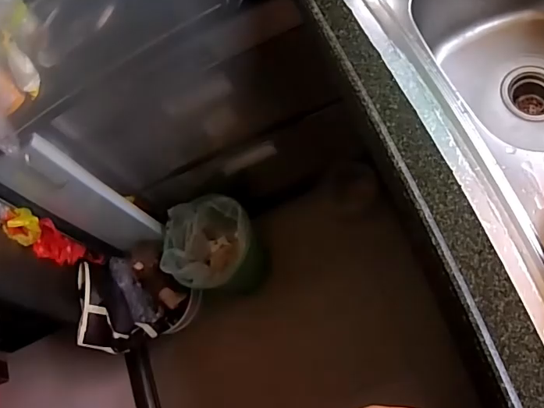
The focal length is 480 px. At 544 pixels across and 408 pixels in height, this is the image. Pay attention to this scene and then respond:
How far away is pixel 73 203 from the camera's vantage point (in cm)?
119.0

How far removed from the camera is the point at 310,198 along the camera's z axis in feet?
4.676

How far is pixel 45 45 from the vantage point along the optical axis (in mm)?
885

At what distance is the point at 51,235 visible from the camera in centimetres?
120.0

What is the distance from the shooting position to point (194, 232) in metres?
1.263

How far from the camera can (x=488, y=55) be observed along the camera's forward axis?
0.743 m

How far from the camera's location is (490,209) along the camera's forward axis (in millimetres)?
469
